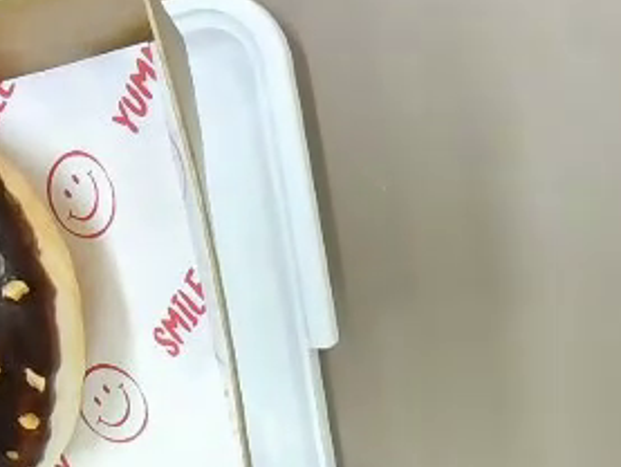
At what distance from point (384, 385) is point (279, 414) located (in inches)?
2.33

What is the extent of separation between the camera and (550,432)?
375 millimetres

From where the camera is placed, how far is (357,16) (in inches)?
15.00

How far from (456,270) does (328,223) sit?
0.220 ft

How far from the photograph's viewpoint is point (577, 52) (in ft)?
1.143

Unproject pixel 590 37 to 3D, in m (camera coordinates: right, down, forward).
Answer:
(0.126, -0.089, 0.345)

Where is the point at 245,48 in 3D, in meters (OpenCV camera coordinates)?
(-0.030, -0.088, 0.379)

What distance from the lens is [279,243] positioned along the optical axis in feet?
1.327

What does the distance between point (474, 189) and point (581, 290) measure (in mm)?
68

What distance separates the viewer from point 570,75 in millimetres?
351

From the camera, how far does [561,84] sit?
353 millimetres

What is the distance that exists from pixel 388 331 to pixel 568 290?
90 millimetres

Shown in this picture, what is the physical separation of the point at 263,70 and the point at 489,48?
0.105m

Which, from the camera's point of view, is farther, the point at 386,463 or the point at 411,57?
the point at 386,463

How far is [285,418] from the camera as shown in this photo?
417mm

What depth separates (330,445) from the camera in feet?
1.322

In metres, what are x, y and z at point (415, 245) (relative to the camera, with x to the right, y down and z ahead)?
(0.051, 0.005, 0.387)

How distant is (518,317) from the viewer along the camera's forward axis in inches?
14.72

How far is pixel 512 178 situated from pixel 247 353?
0.163 m
